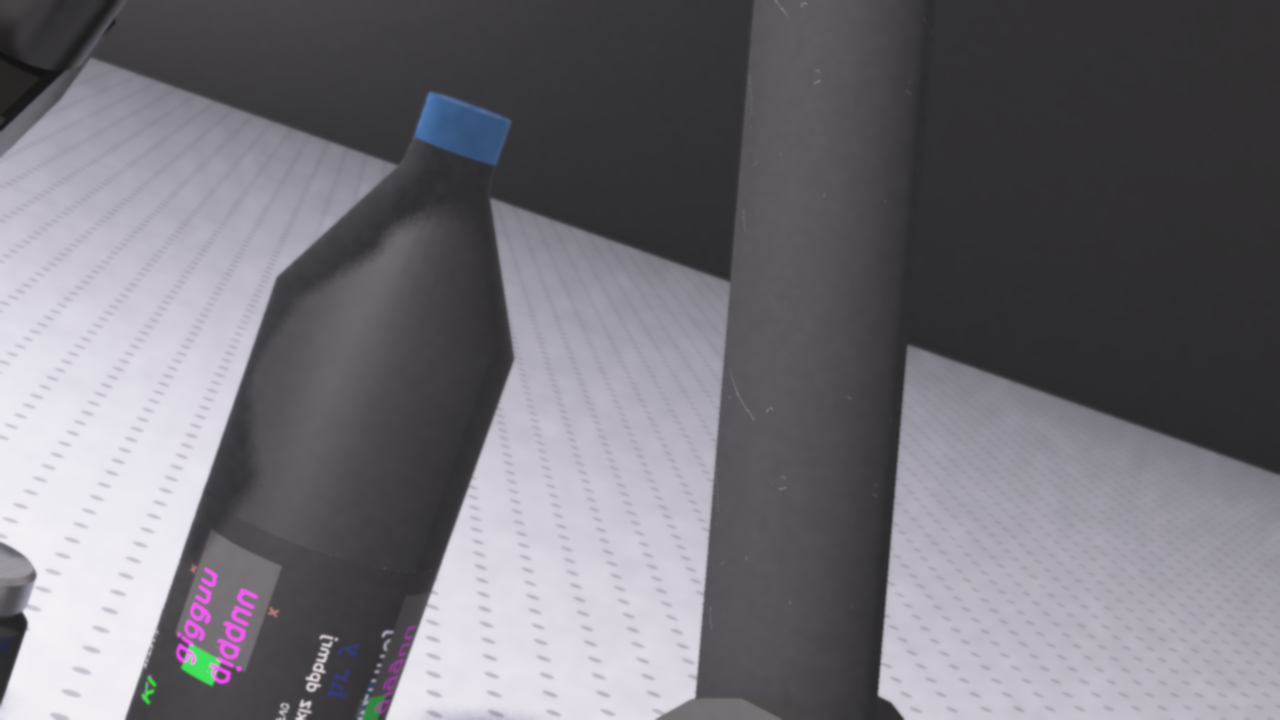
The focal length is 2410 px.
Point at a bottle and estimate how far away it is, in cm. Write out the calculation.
Location: (345, 451)
Edges: (237, 391), (473, 472)
Size in the image = sqrt((473 - 237)**2 + (472 - 391)**2) = 250 px
Real size ~ 8.6 cm
Depth = focal length * real size / size in the image = 2410 * 8.6 / 250 = 82.9 cm
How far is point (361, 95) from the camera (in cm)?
415.8
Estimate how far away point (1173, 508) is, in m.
3.287
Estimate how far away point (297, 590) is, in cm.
81.5
